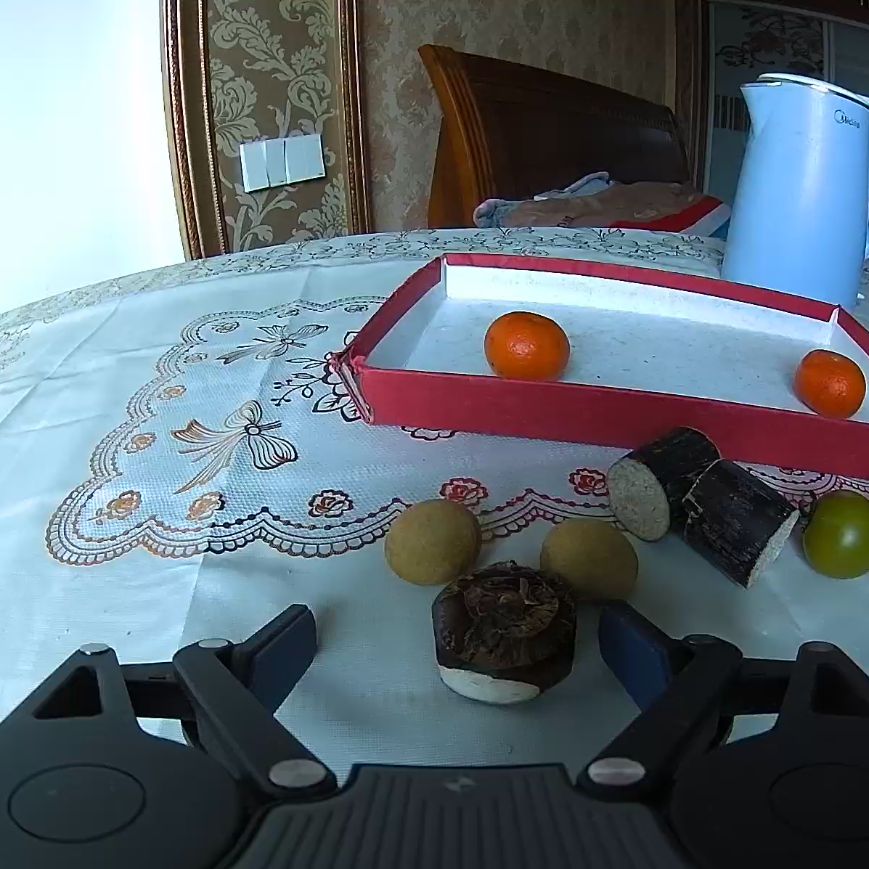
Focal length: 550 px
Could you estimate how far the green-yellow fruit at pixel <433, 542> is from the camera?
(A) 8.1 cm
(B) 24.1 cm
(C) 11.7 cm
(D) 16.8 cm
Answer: D
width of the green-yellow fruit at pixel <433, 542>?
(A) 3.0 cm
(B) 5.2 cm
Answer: A
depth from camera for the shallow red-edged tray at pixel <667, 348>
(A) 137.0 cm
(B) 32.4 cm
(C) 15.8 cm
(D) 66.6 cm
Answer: B
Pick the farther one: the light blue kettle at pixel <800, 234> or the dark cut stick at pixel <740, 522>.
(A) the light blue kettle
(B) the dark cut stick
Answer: A
